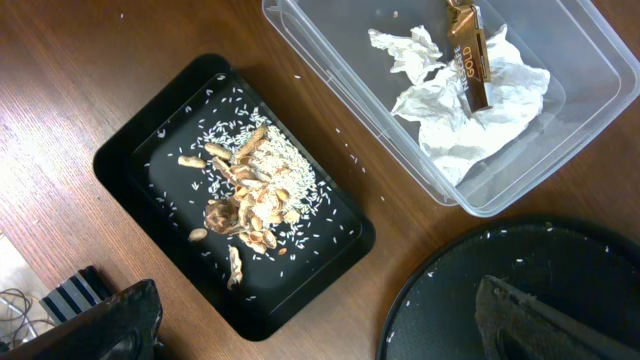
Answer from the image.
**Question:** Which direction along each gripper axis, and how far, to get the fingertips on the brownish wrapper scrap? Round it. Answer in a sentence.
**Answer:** The end effector reaches the brownish wrapper scrap with its fingertips after moving 15 cm to the right, 6 cm up and 29 cm forward.

